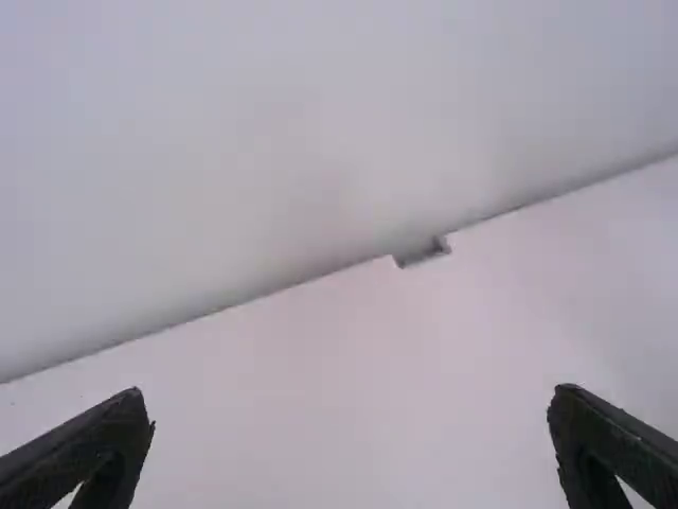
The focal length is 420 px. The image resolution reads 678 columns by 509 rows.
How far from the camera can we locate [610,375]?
13.48 inches

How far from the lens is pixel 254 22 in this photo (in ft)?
1.101

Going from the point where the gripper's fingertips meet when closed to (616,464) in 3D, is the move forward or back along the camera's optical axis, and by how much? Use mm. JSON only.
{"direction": "back", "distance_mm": 23}

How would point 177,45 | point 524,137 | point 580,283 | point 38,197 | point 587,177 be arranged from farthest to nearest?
1. point 587,177
2. point 524,137
3. point 580,283
4. point 38,197
5. point 177,45

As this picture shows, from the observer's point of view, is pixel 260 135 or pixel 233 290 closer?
pixel 260 135

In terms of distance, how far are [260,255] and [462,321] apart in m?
0.234

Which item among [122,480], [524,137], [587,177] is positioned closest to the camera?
[122,480]

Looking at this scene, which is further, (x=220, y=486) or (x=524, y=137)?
(x=524, y=137)

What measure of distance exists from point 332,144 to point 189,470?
0.326m

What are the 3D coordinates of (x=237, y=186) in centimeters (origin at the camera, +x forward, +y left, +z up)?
(41.9, 11.2, 7.3)

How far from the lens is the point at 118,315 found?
47.3 cm

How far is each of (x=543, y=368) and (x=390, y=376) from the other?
13.4 cm

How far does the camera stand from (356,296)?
1.507 feet

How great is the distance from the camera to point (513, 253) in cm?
46.2

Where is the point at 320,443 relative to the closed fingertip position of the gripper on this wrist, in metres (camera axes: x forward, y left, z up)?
(0.251, 0.024, -0.121)

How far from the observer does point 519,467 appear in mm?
306

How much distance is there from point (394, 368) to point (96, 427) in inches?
12.99

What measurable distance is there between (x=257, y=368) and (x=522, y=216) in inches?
13.99

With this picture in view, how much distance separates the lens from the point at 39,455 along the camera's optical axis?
6.4 cm

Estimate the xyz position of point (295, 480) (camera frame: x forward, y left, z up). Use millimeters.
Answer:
(328, 42, -177)

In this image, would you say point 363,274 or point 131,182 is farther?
point 363,274

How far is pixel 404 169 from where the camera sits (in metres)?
0.458

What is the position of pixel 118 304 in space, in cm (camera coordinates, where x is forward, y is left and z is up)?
(46.5, 26.0, -5.2)

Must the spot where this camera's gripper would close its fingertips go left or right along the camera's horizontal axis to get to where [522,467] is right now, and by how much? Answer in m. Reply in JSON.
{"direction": "right", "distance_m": 0.130}

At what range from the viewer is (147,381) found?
425 millimetres

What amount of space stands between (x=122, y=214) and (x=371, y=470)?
0.328m

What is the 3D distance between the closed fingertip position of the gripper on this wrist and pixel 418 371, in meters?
0.298
